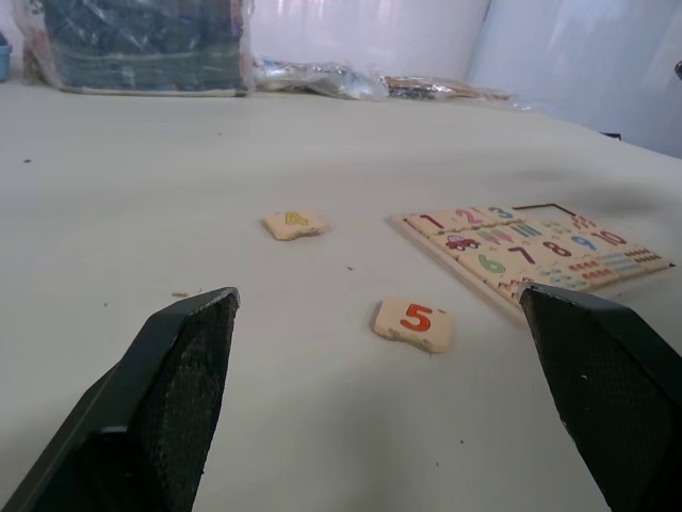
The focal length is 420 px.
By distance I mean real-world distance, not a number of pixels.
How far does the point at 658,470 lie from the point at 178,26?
1.854 ft

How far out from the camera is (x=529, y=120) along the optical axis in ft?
2.651

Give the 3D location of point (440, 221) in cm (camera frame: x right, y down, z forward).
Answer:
(7.2, -2.5, 30.3)

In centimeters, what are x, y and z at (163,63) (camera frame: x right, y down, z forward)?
(-20.9, -22.5, 48.7)

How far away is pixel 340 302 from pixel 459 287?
7.6 centimetres

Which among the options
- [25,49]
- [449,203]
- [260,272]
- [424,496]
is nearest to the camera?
[424,496]

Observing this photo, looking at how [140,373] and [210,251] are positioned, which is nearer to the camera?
[140,373]

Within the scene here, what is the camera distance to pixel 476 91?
0.836 m

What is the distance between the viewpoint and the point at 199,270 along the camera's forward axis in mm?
215

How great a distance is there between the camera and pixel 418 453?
0.473 ft

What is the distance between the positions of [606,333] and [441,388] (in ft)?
0.358

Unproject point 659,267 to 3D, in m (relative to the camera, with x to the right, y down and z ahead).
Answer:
(0.236, 0.009, 0.306)

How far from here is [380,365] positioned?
0.587ft

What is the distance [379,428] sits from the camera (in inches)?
5.92

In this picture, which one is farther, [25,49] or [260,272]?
[25,49]

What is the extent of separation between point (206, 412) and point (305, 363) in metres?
0.094

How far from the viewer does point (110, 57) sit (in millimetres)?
453

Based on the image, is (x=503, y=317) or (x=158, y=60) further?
(x=158, y=60)

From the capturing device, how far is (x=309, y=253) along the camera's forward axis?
0.811ft

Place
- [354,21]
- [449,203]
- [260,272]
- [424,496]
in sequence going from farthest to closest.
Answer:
[354,21], [449,203], [260,272], [424,496]

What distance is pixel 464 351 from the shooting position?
196 mm

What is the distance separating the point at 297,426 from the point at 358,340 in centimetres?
5.4

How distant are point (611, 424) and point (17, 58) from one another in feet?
2.024
